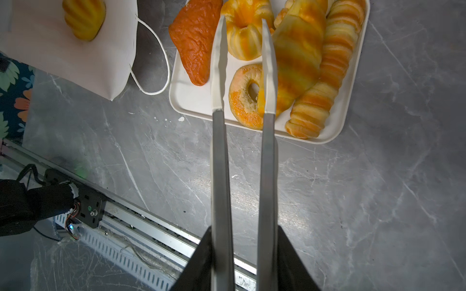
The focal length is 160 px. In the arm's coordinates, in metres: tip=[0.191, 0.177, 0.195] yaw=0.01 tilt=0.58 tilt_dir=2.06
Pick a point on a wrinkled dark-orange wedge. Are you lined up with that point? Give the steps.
Wrinkled dark-orange wedge: at (194, 43)
Going straight down, the gripper lands at: (241, 233)
Offset right in the picture ≈ -0.115 m
Offset up in the picture ≈ 0.201 m
Picture right, in the arm's axes = (cos(yaw), sin(yaw)) = (cos(0.01), sin(0.01)) = (1.000, 0.010)
Picture up, in the arm's axes = (-sin(yaw), cos(yaw)) = (-0.010, 1.000)
Move = offset right × picture right + offset up × picture up = -0.115 × (1.000, 0.010) + 0.201 × (-0.010, 1.000) = (-0.117, 0.200) m
Goal = tip + move = (0.191, 0.177) + (-0.117, 0.200) = (0.074, 0.377) m
Distance to move = √((-0.117)² + 0.200²) = 0.232 m
Lined up (within 0.02 m)? 0.232 ≥ 0.02, so no
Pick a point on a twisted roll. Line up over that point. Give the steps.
Twisted roll: at (296, 57)
Going straight down, the gripper lands at: (241, 233)
Offset right in the picture ≈ 0.035 m
Offset up in the picture ≈ 0.144 m
Picture right, in the arm's axes = (cos(yaw), sin(yaw)) = (cos(0.01), sin(0.01)) = (1.000, 0.010)
Picture up, in the arm's axes = (-sin(yaw), cos(yaw)) = (-0.010, 1.000)
Move = offset right × picture right + offset up × picture up = 0.035 × (1.000, 0.010) + 0.144 × (-0.010, 1.000) = (0.034, 0.144) m
Goal = tip + move = (0.191, 0.177) + (0.034, 0.144) = (0.225, 0.321) m
Distance to move = √(0.034² + 0.144²) = 0.148 m
Already lined up (within 0.02 m)? 0.148 ≥ 0.02, so no
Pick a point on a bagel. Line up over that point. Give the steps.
Bagel: at (241, 105)
Going straight down, the gripper lands at: (241, 233)
Offset right in the picture ≈ -0.043 m
Offset up in the picture ≈ 0.107 m
Picture right, in the arm's axes = (cos(yaw), sin(yaw)) = (cos(0.01), sin(0.01)) = (1.000, 0.010)
Picture up, in the arm's axes = (-sin(yaw), cos(yaw)) = (-0.010, 1.000)
Move = offset right × picture right + offset up × picture up = -0.043 × (1.000, 0.010) + 0.107 × (-0.010, 1.000) = (-0.044, 0.107) m
Goal = tip + move = (0.191, 0.177) + (-0.044, 0.107) = (0.147, 0.284) m
Distance to move = √((-0.044)² + 0.107²) = 0.116 m
Already lined up (within 0.02 m)? 0.116 ≥ 0.02, so no
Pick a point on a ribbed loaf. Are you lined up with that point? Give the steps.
Ribbed loaf: at (333, 70)
Going straight down, the gripper lands at: (241, 233)
Offset right in the picture ≈ 0.083 m
Offset up in the picture ≈ 0.144 m
Picture right, in the arm's axes = (cos(yaw), sin(yaw)) = (cos(0.01), sin(0.01)) = (1.000, 0.010)
Picture up, in the arm's axes = (-sin(yaw), cos(yaw)) = (-0.010, 1.000)
Move = offset right × picture right + offset up × picture up = 0.083 × (1.000, 0.010) + 0.144 × (-0.010, 1.000) = (0.082, 0.145) m
Goal = tip + move = (0.191, 0.177) + (0.082, 0.145) = (0.273, 0.322) m
Distance to move = √(0.082² + 0.145²) = 0.167 m
Lined up (within 0.02 m)? 0.167 ≥ 0.02, so no
